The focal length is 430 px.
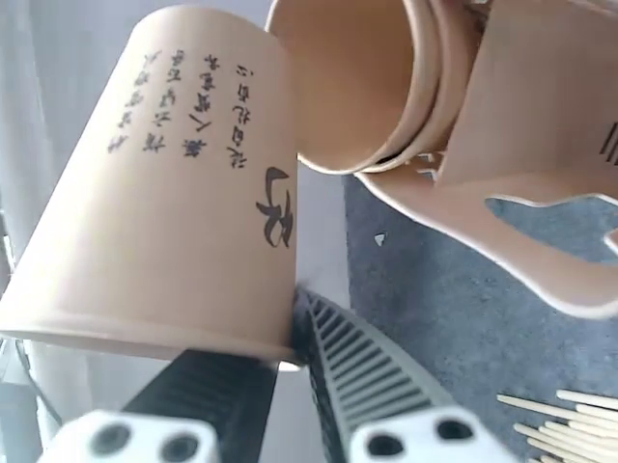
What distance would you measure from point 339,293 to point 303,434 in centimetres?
13.7

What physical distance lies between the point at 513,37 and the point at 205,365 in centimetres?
14.8

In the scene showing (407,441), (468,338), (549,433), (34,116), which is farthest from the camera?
(468,338)

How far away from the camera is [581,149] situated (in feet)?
0.65

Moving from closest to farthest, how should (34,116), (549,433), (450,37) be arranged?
1. (450,37)
2. (34,116)
3. (549,433)

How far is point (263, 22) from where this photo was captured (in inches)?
13.59

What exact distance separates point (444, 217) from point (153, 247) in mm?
94

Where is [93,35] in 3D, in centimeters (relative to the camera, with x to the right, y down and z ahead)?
(-13.4, -12.3, 27.3)

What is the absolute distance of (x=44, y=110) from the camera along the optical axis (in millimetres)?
252

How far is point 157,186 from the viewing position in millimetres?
98

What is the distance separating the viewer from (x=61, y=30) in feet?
0.86

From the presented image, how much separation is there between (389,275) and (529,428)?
0.15m

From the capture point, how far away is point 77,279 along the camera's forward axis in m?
0.09

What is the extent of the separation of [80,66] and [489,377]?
0.34 m

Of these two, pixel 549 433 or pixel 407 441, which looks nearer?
pixel 407 441

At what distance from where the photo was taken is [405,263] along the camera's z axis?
0.36 meters

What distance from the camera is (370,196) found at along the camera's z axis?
0.38 m

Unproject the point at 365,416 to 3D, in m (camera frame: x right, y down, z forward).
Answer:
(0.011, 0.035, 0.082)

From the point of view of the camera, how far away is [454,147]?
0.522ft

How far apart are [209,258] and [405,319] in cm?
30.1

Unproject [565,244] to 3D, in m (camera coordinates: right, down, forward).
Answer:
(0.151, 0.008, 0.258)

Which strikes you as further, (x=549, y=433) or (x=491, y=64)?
(x=549, y=433)

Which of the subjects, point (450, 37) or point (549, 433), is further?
point (549, 433)
